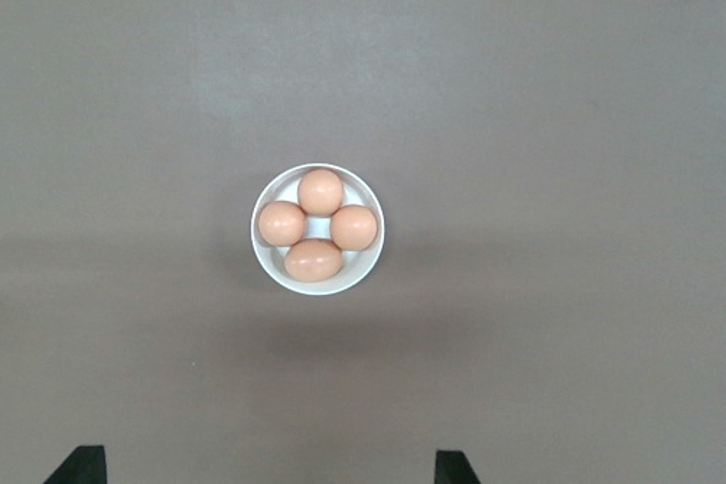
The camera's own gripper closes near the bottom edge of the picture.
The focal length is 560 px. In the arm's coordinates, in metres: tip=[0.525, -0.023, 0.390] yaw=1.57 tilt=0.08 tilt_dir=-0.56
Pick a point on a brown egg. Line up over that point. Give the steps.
Brown egg: at (313, 262)
Where the gripper would land: (312, 253)
Error right in the image: about 0.001 m
Error up in the image: about -0.007 m
Image right, in the arm's axes = (cos(yaw), sin(yaw)) = (cos(1.57), sin(1.57)) = (0.001, 1.000)
Image up, in the arm's axes = (-sin(yaw), cos(yaw)) = (-1.000, 0.001)
Move = error right * image right + error up * image up = 0.001 * (0.001, 1.000) + (-0.007) * (-1.000, 0.001) = (0.007, 0.001) m
Goal = tip + move = (0.525, -0.023) + (0.007, 0.001) = (0.532, -0.022) m
Distance to move = sqrt(0.007^2 + 0.001^2) = 0.007 m
Lined up already (within 0.02 m)? 0.007 < 0.02, so yes
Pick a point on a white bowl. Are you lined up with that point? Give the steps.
White bowl: at (282, 189)
Where the gripper would land: (312, 253)
Error right in the image: about -0.029 m
Error up in the image: about 0.056 m
Image right, in the arm's axes = (cos(yaw), sin(yaw)) = (cos(1.57), sin(1.57)) = (0.001, 1.000)
Image up, in the arm's axes = (-sin(yaw), cos(yaw)) = (-1.000, 0.001)
Move = error right * image right + error up * image up = -0.029 * (0.001, 1.000) + 0.056 * (-1.000, 0.001) = (-0.056, -0.029) m
Goal = tip + move = (0.525, -0.023) + (-0.056, -0.029) = (0.469, -0.052) m
Distance to move = sqrt((-0.056)^2 + (-0.029)^2) = 0.063 m
Lined up (within 0.02 m)? 0.063 >= 0.02, so no
